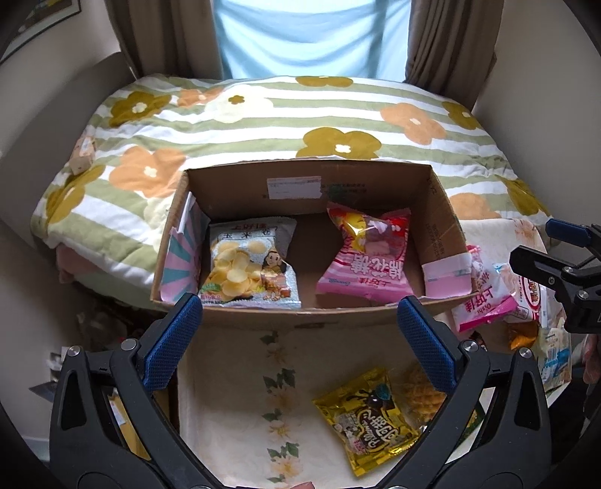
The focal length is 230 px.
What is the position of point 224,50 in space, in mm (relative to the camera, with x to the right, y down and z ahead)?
(-456, -1064, 1016)

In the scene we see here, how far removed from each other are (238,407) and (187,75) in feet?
5.086

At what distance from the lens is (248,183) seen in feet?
0.896

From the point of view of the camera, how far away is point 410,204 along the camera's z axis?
0.308 meters

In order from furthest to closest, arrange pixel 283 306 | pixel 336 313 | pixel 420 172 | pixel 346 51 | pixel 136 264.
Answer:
pixel 346 51
pixel 136 264
pixel 420 172
pixel 283 306
pixel 336 313

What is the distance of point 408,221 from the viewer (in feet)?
0.887

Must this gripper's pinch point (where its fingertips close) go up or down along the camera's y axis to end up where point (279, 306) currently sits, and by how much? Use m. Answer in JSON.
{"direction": "down", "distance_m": 0.044}

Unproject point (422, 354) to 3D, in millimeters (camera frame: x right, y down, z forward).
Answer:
(51, 52, 76)

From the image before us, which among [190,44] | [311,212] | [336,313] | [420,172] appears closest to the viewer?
[336,313]

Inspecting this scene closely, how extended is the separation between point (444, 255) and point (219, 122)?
32.85 inches

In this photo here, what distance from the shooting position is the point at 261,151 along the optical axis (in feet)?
2.236

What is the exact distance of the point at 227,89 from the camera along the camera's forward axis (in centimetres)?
87.4

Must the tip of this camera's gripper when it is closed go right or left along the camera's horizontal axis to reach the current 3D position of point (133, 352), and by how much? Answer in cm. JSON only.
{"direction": "left", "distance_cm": 5.9}

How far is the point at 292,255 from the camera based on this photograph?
0.993ft

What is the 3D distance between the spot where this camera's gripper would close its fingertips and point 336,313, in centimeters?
5.7

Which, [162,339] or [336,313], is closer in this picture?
[162,339]

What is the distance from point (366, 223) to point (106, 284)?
73.8cm

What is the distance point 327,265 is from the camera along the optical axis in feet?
0.968

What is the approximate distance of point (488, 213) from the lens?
19.84 inches

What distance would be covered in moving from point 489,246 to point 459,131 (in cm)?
78.7

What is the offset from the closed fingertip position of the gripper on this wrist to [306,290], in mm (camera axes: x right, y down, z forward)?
(7, 40, 147)

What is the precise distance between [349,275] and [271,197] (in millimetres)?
136

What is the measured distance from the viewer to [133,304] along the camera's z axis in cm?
59.7

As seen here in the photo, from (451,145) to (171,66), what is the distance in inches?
60.64

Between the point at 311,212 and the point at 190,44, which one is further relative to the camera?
the point at 190,44

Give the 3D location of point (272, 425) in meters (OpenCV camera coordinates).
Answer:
(-0.032, 0.226, 0.194)

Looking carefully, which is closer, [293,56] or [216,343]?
[216,343]
